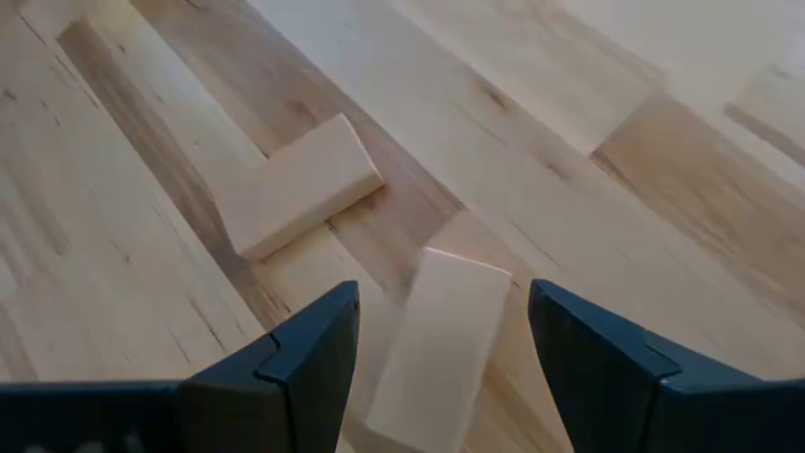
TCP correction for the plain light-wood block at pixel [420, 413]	left 1 centimeter, then down 5 centimeters
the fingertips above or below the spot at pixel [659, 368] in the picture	above
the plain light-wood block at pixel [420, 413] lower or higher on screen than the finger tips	lower
